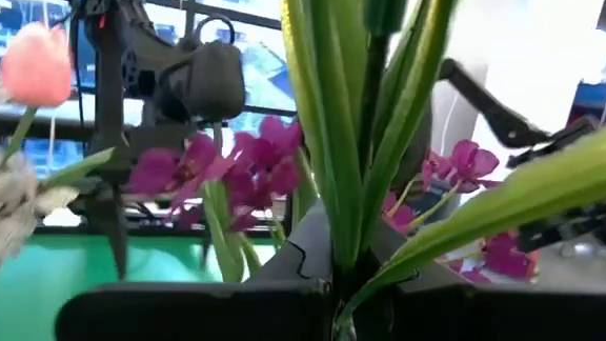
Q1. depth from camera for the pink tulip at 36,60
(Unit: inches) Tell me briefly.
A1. Along the camera's viewing axis, the pink tulip at 36,60 is 7.1 in out.

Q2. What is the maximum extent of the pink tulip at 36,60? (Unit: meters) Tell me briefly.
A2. The physical length of the pink tulip at 36,60 comes to roughly 0.045 m.

